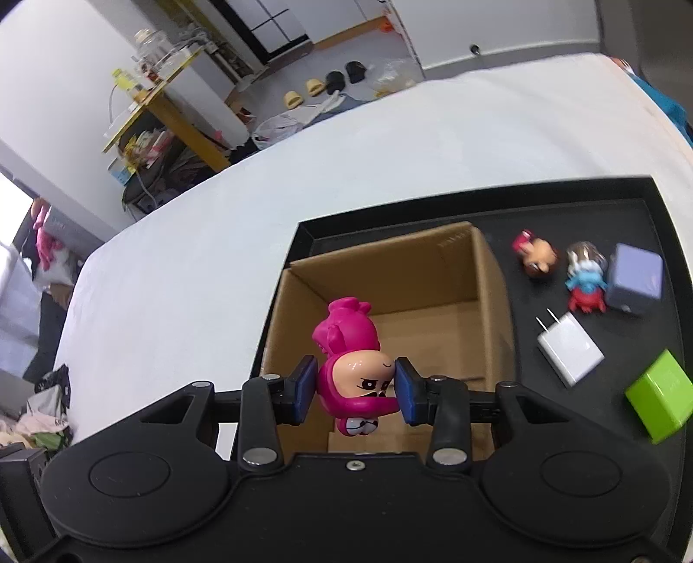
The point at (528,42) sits 0.878 m from the camera.
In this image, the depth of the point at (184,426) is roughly 0.064 m.
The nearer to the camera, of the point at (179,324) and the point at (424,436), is the point at (424,436).
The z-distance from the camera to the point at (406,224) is 0.317 m.
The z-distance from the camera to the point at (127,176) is 1.243 m.
